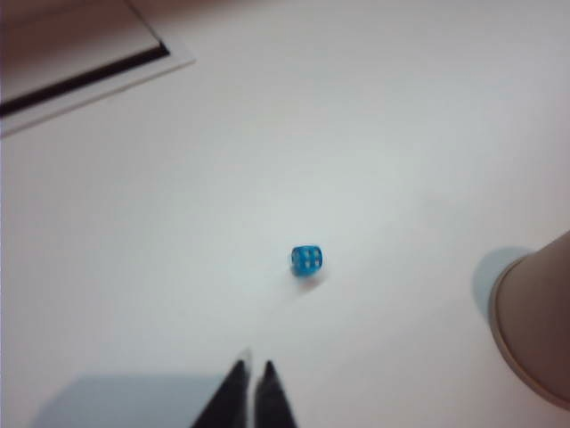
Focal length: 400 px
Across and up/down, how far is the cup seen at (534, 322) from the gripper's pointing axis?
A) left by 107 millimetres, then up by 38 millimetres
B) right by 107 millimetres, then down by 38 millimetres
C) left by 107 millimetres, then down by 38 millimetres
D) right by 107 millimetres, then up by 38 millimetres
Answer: B
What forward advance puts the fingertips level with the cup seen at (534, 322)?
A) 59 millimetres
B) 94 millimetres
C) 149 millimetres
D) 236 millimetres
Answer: A
